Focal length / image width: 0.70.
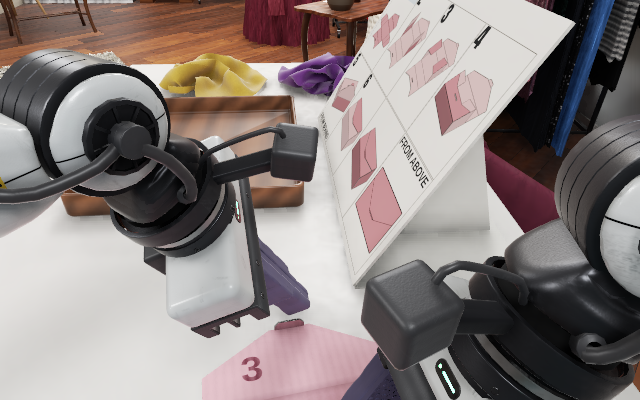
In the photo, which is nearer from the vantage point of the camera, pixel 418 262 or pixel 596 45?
pixel 418 262

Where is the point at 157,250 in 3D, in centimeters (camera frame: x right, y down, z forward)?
(-9.9, 3.1, 27.5)

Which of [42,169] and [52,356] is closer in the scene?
[42,169]

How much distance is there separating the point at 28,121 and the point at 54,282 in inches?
13.70

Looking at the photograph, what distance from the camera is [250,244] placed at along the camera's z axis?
30.2cm

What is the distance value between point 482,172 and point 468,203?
42mm

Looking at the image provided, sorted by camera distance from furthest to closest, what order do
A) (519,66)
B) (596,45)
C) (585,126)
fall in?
1. (585,126)
2. (596,45)
3. (519,66)

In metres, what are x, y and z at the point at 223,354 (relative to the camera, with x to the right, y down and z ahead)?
(-0.086, 0.138, 0.402)

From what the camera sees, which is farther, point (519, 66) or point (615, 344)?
point (519, 66)

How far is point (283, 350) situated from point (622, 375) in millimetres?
282

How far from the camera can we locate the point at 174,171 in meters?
0.217

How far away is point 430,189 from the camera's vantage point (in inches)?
16.17

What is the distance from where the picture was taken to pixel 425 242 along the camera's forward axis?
1.739ft

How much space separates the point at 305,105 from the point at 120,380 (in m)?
0.611

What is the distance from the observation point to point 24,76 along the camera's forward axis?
0.196 metres

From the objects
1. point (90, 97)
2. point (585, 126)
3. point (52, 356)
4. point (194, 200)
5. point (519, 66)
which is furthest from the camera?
point (585, 126)

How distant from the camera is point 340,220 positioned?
0.555m

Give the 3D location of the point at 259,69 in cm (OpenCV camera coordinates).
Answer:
(-14.0, -30.2, 104.3)

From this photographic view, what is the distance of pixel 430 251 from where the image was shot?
51.7cm

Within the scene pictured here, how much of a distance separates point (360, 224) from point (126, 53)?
4.022 metres

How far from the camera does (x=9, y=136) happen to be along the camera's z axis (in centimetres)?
17.5

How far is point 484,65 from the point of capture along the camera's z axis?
1.350 ft

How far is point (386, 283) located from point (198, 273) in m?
0.154
